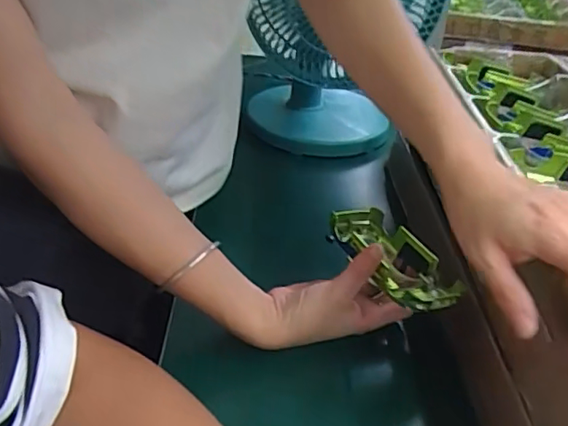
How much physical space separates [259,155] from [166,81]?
34.7cm

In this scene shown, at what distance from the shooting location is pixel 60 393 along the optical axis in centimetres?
32.9

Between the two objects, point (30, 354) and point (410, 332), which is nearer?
point (30, 354)

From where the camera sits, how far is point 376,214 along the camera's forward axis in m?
0.512

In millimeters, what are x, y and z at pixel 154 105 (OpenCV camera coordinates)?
(-95, -79, 427)

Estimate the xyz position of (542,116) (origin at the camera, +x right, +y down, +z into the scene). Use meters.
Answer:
(0.241, -0.090, 0.529)

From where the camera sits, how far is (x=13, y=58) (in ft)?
1.158

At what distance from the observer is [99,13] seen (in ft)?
1.226

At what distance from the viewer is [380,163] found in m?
0.733

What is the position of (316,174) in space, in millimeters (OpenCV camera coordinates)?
(43, -49, 743)

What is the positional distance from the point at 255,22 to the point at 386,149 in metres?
0.224

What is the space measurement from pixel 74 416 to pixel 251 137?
1.607 ft

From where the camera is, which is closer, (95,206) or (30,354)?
(30,354)

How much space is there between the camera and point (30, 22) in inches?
14.31

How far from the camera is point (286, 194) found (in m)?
0.759

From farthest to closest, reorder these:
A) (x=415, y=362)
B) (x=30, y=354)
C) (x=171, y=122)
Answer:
(x=415, y=362) > (x=171, y=122) > (x=30, y=354)

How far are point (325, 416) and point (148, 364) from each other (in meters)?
0.174

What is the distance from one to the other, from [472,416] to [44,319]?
33.5cm

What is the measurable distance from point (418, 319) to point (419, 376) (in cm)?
4.8

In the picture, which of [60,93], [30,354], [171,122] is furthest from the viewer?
[171,122]

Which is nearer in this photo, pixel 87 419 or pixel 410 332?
pixel 87 419

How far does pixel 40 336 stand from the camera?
0.331 m

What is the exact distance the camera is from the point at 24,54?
35.9 centimetres
